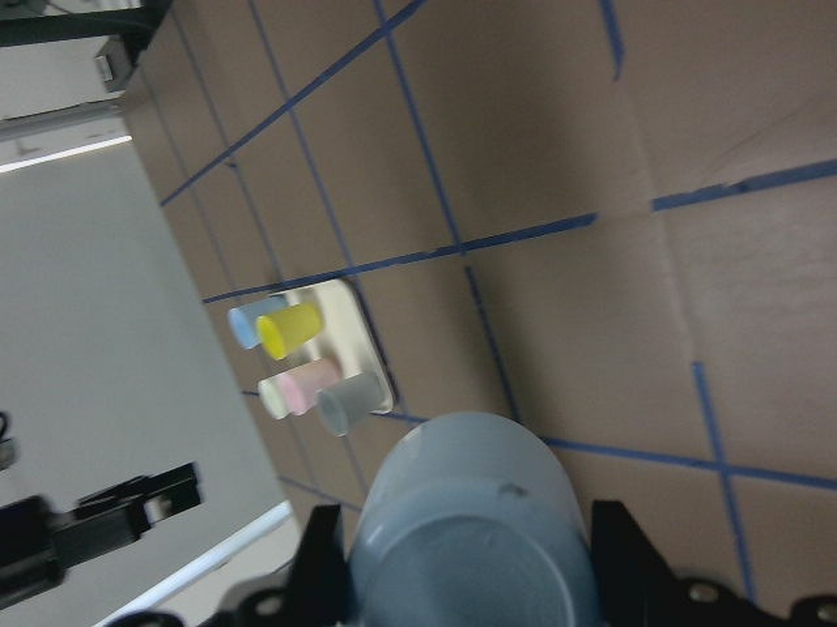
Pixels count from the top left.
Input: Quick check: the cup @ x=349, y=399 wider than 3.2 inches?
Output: no
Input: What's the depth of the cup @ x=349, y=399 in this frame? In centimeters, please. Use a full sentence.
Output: The distance between the lens and the cup @ x=349, y=399 is 88.4 centimeters.
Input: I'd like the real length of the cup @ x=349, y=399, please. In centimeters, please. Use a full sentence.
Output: The length of the cup @ x=349, y=399 is about 10.5 centimeters.
